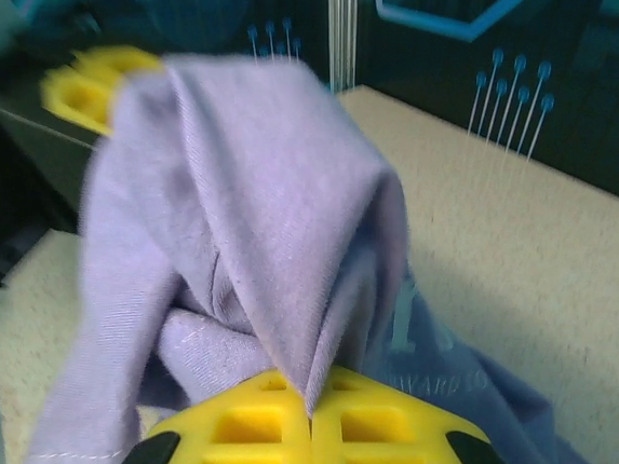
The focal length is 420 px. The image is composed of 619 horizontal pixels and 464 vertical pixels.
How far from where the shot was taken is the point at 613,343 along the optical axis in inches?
15.05

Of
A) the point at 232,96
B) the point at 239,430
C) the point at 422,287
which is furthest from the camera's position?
the point at 422,287

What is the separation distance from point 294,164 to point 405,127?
2.209 ft

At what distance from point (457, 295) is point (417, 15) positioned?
0.50 meters

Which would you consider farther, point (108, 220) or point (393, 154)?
point (393, 154)

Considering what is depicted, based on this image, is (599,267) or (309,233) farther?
(599,267)

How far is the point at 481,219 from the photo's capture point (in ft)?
1.72

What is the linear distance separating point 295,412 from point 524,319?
399 mm

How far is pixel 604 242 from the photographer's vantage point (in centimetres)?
48.4

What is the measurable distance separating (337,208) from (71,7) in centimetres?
68.4

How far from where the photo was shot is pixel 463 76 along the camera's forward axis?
671mm

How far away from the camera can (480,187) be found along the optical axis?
1.889ft

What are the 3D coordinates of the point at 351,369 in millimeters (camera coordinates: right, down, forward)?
(8, 28, 85)

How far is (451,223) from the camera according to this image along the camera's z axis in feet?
1.70

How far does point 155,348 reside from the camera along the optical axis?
9.5 centimetres

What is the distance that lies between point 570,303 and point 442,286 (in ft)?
0.41

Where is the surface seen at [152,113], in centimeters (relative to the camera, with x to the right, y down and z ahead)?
(-3.5, -2.7, 9.4)

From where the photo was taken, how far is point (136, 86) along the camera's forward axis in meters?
0.10

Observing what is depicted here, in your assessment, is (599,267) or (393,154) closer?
(599,267)

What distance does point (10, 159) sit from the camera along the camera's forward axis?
0.13 m

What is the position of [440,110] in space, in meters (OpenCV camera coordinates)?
(0.228, -0.212, 0.736)

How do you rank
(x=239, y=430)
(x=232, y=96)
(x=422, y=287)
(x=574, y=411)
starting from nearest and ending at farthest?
(x=239, y=430) < (x=232, y=96) < (x=574, y=411) < (x=422, y=287)

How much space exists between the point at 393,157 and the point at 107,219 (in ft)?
1.91
